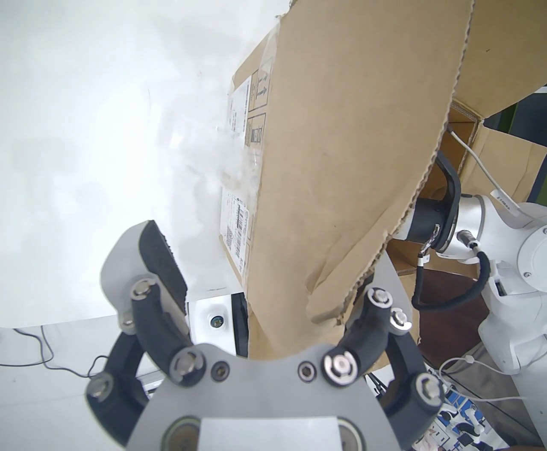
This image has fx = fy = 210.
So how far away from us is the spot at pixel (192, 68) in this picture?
Approx. 0.255m
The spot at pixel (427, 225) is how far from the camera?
Approx. 0.226m
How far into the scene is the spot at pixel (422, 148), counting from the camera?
Approx. 0.061m
